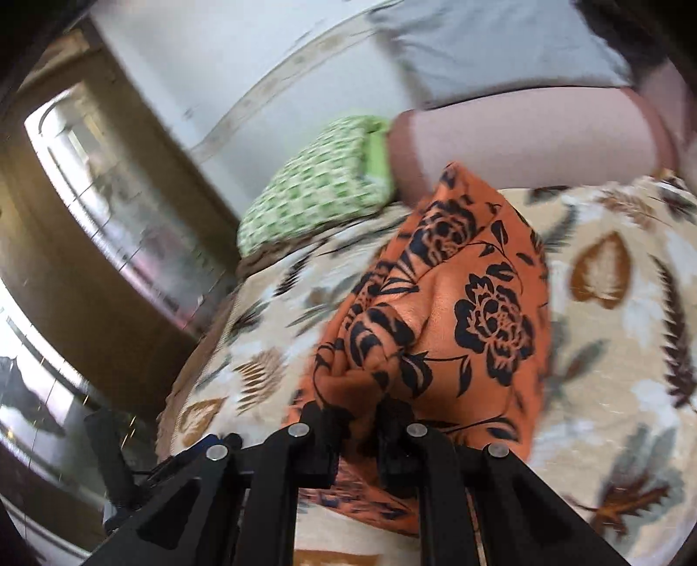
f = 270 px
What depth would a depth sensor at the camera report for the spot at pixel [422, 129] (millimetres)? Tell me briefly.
Estimated at 516 millimeters.
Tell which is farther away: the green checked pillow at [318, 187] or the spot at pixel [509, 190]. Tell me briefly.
That would be the green checked pillow at [318, 187].
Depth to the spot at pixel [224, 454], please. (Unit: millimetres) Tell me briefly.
That's 62 millimeters.
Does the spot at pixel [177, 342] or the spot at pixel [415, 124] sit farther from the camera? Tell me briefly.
That's the spot at pixel [177, 342].
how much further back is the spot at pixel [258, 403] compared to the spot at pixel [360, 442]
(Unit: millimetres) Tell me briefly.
296 millimeters behind.
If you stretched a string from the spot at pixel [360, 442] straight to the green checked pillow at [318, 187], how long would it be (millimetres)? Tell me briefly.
Straight line: 607 millimeters.
